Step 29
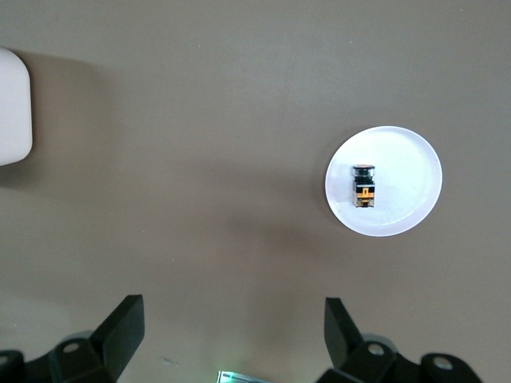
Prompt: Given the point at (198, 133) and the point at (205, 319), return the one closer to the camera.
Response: the point at (198, 133)

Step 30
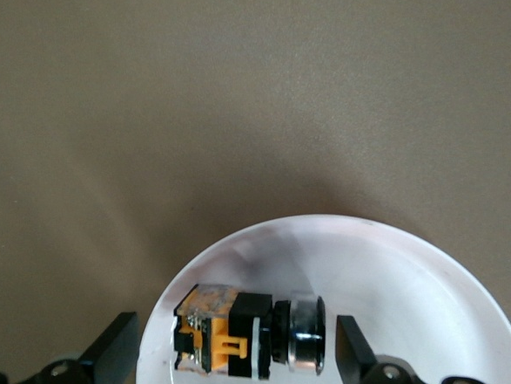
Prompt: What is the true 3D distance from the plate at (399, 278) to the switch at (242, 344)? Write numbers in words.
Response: eight centimetres

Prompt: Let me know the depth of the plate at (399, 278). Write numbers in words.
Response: sixteen centimetres

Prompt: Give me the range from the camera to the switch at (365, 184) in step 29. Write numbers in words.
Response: forty-nine centimetres

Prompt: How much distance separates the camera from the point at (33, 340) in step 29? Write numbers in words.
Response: sixty-nine centimetres

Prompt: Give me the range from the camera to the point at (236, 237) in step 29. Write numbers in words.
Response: fifty-eight centimetres

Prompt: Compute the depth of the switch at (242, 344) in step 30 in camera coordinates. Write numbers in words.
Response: fourteen centimetres

